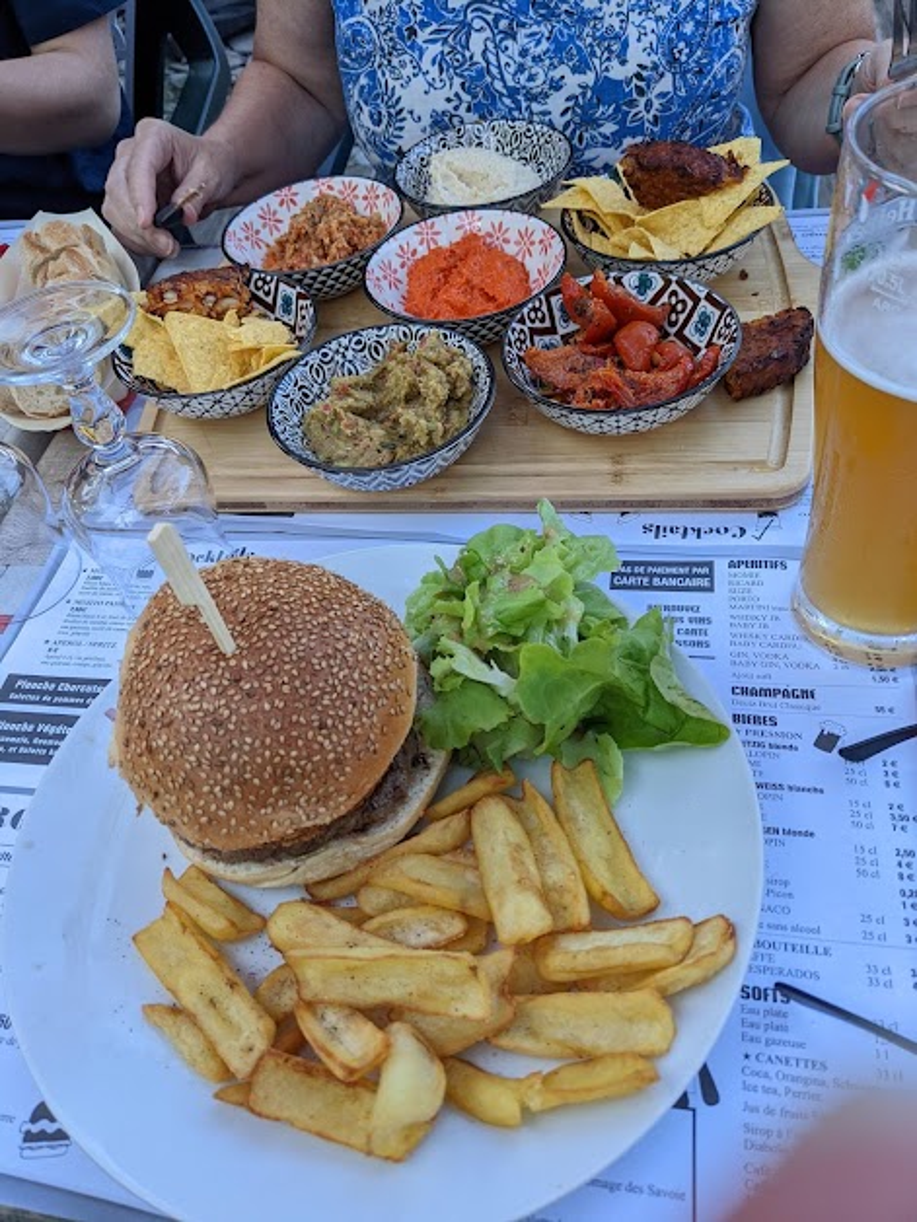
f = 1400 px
**Next: depth of the black and white patterned bowl near (682, 325) minus depth of the french fry near (392, 979). (in inches)**
about 9.0 inches

**Next: depth of the surface at (709, 117) minus depth of the hamburger near (275, 726). (in inches)**
about 13.6 inches

**What's the z-distance of the wooden skewer stick near (187, 580) from the camera, in inches?**
about 18.3 inches

**How far does the camera sit from the burger bottom bun near (337, 847), in inches?**
about 20.1 inches

